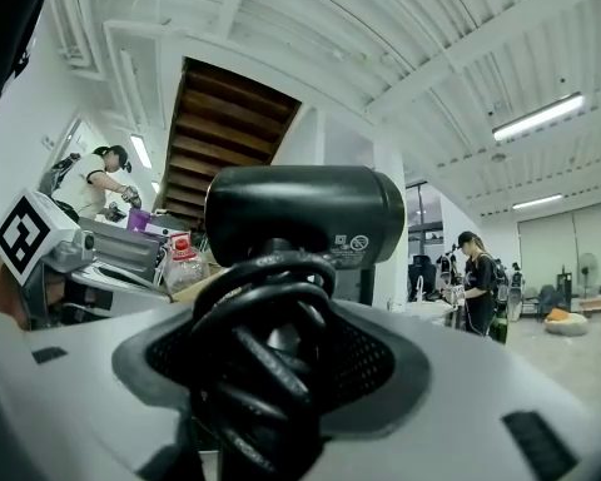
camera to the point at <272, 119> distance pls
A) 1.07 m
B) 1.84 m
=> B
Can you tell if the point at <169, 148> is more than 3 m away from the camera?
A) No
B) Yes
=> A
How much is the distance from the point at <169, 148> to the point at <127, 127>?
A) 1.19 m
B) 0.56 m
=> A
Less than 1 m from the camera: is that where the point at <140, 184> is?
A) Yes
B) No
=> B
Compare the depth of the point at <396, 85> and the point at <127, 127>. Which is farther?
A) the point at <396, 85>
B) the point at <127, 127>
=> B
Estimate the distance between the camera and the point at <137, 84>.
A) 1.09 m
B) 2.31 m
=> A
what is distance of the point at <385, 140> to the camera
A) 3.02 m
B) 0.78 m
C) 1.93 m
D) 1.23 m
=> C
What's the distance between the point at <396, 85> and the point at <272, 119>?
A) 0.22 m
B) 0.40 m
C) 1.38 m
D) 0.75 m
=> C
